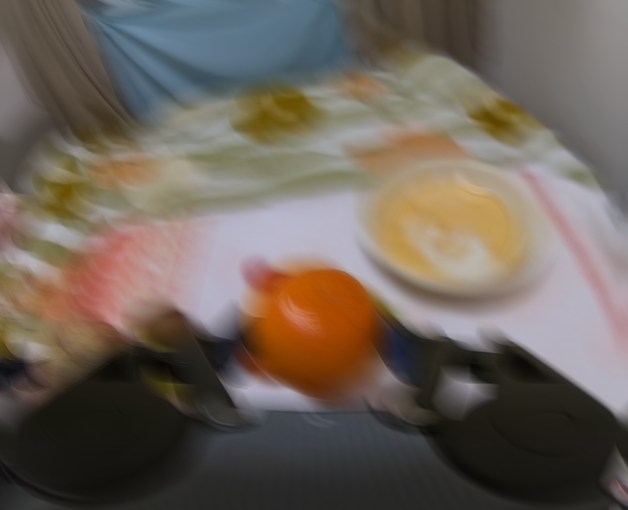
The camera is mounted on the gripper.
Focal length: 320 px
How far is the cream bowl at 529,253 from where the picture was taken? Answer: The distance between the camera and the cream bowl at 529,253 comes out to 0.250 metres.
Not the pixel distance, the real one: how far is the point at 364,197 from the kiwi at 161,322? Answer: The distance separating the point at 364,197 and the kiwi at 161,322 is roughly 0.241 metres.
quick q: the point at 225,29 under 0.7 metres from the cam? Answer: Nope
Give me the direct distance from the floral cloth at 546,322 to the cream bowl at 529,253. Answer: The vector from the floral cloth at 546,322 to the cream bowl at 529,253 has a length of 0.067 metres.
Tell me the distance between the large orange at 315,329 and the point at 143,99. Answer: Between the large orange at 315,329 and the point at 143,99, the distance is 1.695 metres.
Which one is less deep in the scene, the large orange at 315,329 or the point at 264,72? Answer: Of the large orange at 315,329 and the point at 264,72, the lower depth value goes to the large orange at 315,329.
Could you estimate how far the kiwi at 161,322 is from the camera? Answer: The estimated depth of the kiwi at 161,322 from the camera is 0.272 metres.
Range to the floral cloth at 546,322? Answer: The floral cloth at 546,322 sits 0.233 metres from the camera.
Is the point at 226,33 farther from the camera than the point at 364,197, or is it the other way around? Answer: Given the point at 226,33 and the point at 364,197, the farther one from the lens is the point at 226,33.
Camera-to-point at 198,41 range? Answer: The depth at the point at 198,41 is 1.164 metres.
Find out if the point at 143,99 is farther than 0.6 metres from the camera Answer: Yep
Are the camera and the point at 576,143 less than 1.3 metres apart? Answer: Yep
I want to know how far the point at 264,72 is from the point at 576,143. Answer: Straight-line distance, the point at 264,72 to the point at 576,143: 1.337 metres.
